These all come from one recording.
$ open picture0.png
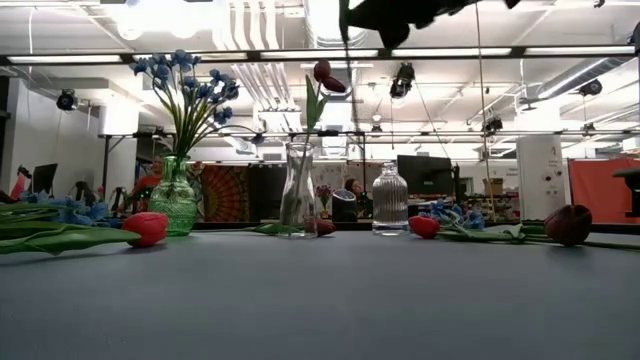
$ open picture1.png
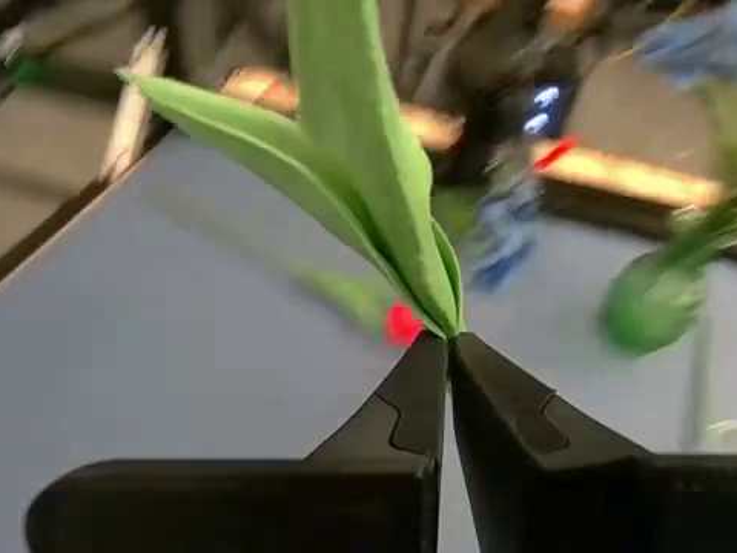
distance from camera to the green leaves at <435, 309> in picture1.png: 4 inches.
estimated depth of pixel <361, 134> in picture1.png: 4 inches.
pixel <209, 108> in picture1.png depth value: 5 inches.
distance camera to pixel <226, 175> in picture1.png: 22 inches.
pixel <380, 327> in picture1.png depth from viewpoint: 17 inches.
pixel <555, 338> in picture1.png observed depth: 17 inches.
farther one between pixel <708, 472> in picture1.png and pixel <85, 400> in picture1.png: Pixel <85, 400> in picture1.png.
